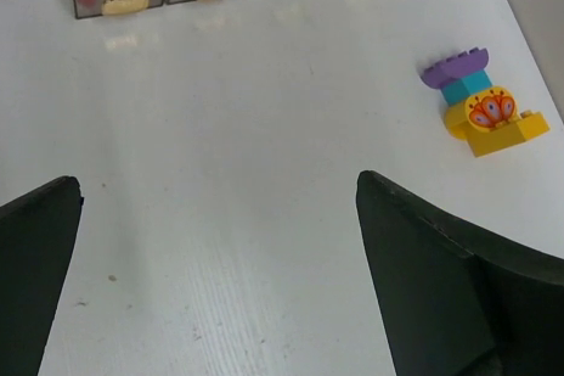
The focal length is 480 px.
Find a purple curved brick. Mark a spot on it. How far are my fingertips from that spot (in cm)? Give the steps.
Where the fingertips would meet: pixel (217, 185), depth ≈ 14.9 cm
Purple curved brick: pixel (460, 65), depth ≈ 46.4 cm
Ahead = object depth - fingertip depth = 46.4 - 14.9 = 31.5 cm
Right of the fingertips ≈ 22.4 cm
Down from the fingertips ≈ -7.5 cm
Total distance = sqrt(ahead^2 + right^2 + down^2) = sqrt(31.5^2 + 22.4^2 + (-7.5)^2) = 39.4 cm
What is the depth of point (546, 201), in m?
0.480
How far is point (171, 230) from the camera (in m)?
0.382
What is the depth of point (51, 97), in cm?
39.0
